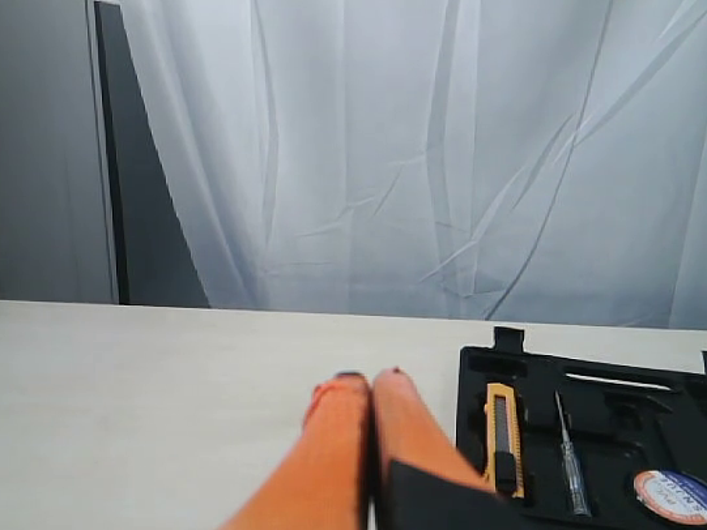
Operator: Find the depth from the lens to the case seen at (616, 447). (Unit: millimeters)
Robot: about 435 mm
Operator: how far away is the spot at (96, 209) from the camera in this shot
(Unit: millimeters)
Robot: about 815 mm
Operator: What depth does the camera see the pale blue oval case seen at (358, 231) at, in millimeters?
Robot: The camera can't see the pale blue oval case from here.
